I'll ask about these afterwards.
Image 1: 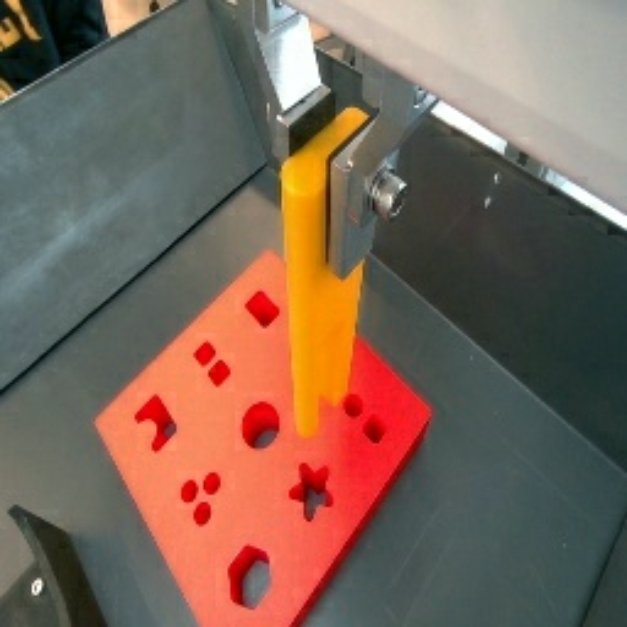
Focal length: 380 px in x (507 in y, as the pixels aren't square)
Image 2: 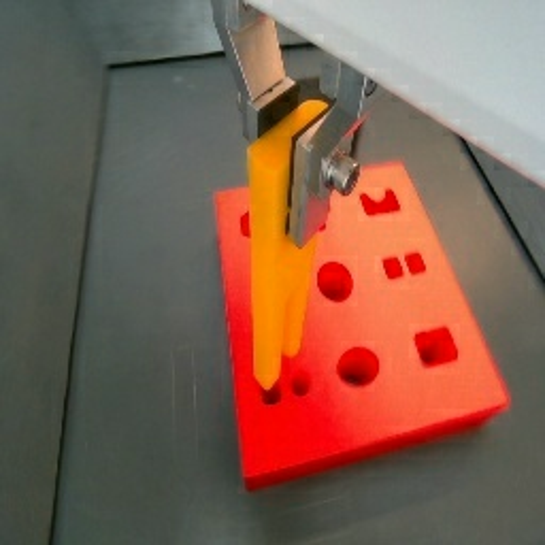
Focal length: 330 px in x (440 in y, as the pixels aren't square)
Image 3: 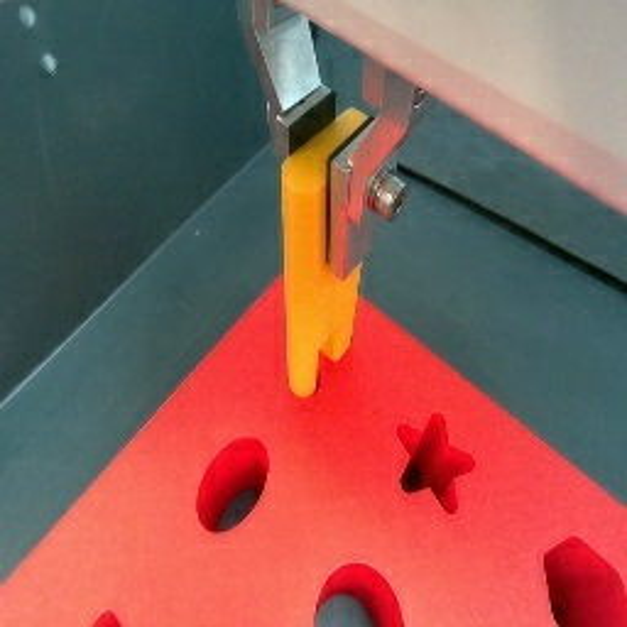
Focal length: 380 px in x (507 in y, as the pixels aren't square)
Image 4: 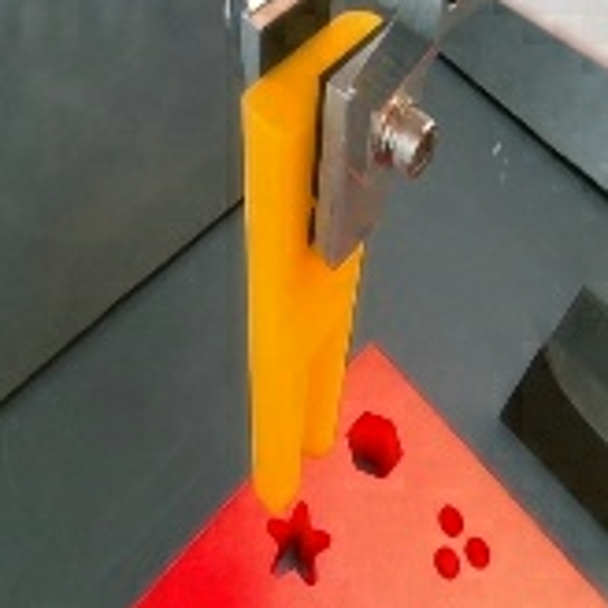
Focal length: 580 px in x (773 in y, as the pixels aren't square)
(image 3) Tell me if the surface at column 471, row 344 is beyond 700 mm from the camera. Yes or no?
no
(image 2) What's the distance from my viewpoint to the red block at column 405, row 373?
About 288 mm from the camera.
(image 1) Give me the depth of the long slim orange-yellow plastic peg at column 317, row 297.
Maybe 158 mm.
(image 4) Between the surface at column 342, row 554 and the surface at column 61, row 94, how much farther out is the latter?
The surface at column 61, row 94 sits 73 mm further back.
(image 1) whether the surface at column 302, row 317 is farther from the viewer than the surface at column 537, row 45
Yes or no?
yes
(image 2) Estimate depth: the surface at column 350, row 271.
Depth: 333 mm.
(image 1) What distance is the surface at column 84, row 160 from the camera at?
It's about 465 mm away.
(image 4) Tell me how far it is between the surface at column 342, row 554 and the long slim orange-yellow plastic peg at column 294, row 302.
Looks like 211 mm.
